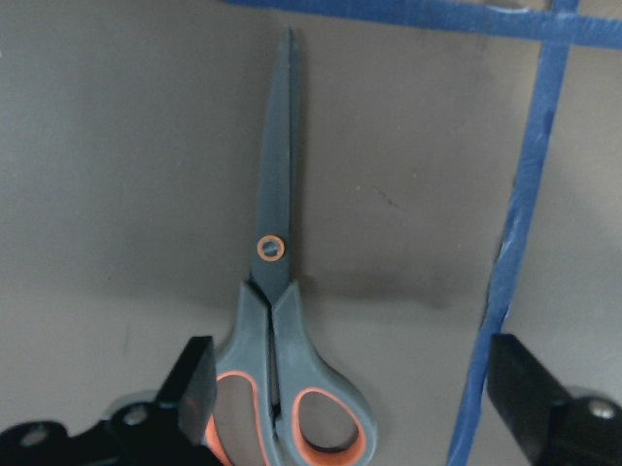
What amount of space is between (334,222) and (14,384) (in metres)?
0.161

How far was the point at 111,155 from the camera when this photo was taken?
176mm

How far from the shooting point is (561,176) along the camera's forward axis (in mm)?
173

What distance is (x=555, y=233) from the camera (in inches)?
7.03

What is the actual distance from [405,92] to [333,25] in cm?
3.5

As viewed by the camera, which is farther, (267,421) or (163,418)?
(267,421)

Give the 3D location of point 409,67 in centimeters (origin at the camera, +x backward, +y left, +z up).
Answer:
(-16.5, -3.3, 6.0)

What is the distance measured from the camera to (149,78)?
0.554 ft

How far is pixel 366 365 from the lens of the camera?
0.637 ft

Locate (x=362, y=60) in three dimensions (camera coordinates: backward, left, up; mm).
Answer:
(-165, -16, 62)

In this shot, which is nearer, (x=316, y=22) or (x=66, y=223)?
(x=316, y=22)

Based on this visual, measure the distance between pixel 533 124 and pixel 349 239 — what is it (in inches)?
3.19

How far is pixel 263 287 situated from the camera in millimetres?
181

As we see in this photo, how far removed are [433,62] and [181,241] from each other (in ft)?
0.389

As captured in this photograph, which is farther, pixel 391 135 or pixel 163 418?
pixel 391 135

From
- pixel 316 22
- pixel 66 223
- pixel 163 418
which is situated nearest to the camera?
pixel 163 418

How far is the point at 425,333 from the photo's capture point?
19.0cm

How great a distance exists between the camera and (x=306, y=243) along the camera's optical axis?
18.2cm

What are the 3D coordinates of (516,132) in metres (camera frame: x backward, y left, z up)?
(-0.170, -0.074, 0.037)

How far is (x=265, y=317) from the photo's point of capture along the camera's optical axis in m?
0.182

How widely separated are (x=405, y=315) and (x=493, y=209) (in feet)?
0.180

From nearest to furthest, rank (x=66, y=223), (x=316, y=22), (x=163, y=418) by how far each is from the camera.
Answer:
(x=163, y=418) → (x=316, y=22) → (x=66, y=223)

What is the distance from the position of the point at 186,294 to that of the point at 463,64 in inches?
5.52
